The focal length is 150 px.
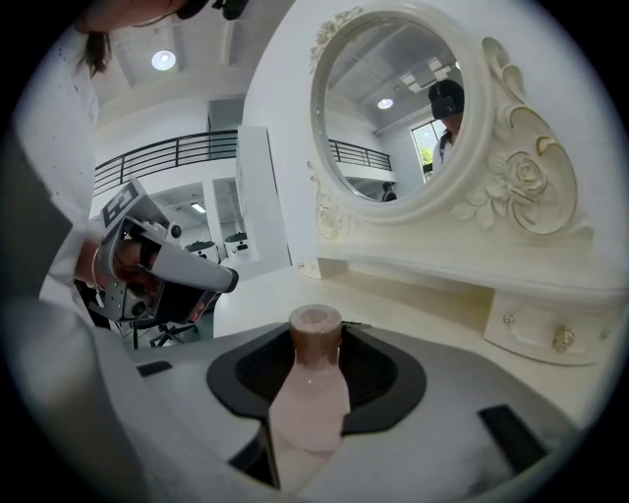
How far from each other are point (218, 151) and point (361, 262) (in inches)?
160.54

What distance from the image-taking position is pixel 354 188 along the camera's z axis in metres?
0.412

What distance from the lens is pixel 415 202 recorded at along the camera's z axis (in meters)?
0.244

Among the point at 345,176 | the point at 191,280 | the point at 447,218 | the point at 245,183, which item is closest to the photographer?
the point at 191,280

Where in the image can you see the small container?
[313, 388]

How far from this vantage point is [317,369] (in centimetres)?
9.1

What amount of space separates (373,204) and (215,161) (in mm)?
3813

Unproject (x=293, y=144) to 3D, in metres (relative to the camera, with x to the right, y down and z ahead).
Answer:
(-0.117, -0.550, 0.687)

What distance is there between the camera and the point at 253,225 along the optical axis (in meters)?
1.077

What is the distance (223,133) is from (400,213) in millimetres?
4336

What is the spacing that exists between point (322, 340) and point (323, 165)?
1.665 ft

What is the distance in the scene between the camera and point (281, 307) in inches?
13.18

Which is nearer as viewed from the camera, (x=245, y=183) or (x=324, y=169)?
(x=324, y=169)

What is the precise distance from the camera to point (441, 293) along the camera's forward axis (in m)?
0.223

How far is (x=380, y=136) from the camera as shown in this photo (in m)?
0.299

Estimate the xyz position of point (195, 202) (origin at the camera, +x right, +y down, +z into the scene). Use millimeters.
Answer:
(-2778, -1055, 2789)

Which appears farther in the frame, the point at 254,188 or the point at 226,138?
the point at 226,138

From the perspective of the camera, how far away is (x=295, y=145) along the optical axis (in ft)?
2.207
